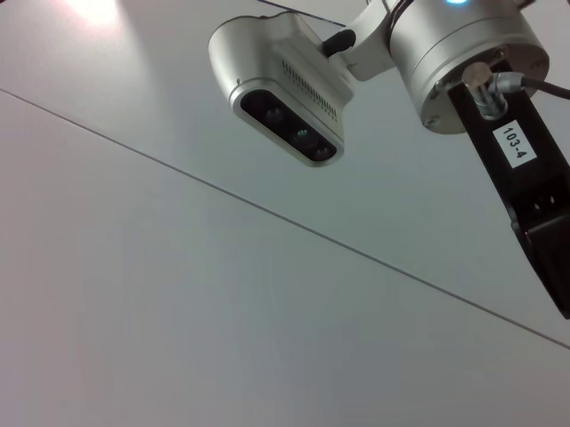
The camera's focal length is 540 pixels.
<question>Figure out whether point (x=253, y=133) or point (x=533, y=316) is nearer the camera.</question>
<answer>point (x=533, y=316)</answer>
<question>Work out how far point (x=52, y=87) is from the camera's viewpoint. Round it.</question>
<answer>27 inches</answer>
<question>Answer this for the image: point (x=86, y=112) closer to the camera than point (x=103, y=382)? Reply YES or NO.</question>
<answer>NO</answer>
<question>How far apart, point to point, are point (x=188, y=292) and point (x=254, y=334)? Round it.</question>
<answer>3 inches</answer>
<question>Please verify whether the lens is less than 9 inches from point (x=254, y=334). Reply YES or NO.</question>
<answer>NO</answer>
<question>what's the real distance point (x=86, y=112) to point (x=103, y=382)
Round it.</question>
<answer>13 inches</answer>
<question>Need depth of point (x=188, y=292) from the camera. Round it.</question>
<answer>21 inches</answer>
